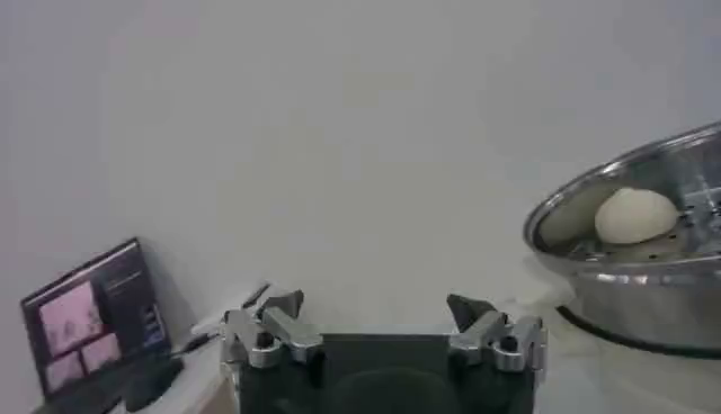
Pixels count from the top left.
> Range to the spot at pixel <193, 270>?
about 79.9 centimeters
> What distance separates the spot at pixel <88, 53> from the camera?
about 74.3 centimeters
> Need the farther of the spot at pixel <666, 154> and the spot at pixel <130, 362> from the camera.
the spot at pixel <130, 362>
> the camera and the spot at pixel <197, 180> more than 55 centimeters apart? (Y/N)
Y
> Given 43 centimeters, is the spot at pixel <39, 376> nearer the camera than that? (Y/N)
N
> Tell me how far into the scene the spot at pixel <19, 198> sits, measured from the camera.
about 82.8 centimeters
